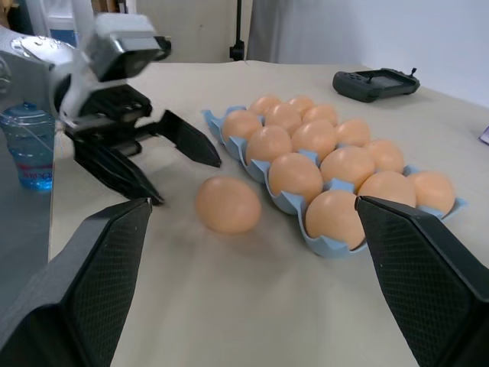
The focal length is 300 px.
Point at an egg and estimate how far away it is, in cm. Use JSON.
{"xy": [294, 173], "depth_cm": 22.8}
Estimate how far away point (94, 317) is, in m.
0.06
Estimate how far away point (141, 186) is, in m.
0.21
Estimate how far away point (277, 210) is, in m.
0.28
